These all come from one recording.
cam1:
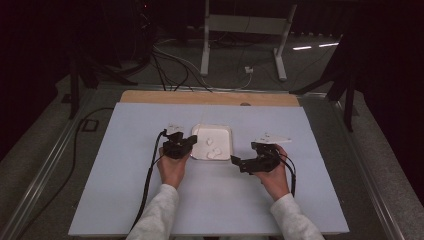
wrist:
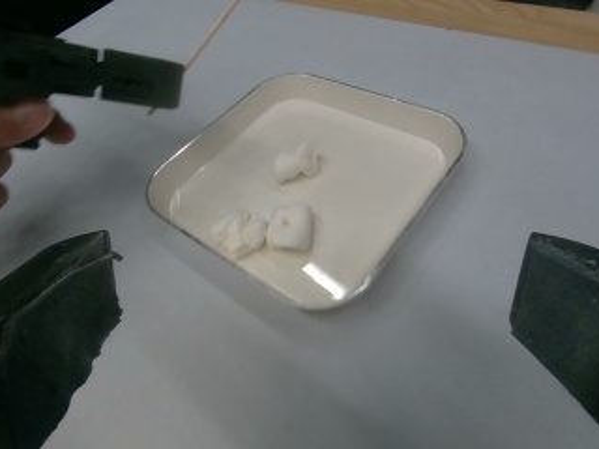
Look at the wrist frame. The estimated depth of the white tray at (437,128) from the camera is 25cm.
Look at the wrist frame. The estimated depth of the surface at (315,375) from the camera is 18cm.
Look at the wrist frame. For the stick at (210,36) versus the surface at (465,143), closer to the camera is the surface at (465,143).
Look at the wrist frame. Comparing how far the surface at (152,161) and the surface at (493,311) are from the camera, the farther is the surface at (152,161).
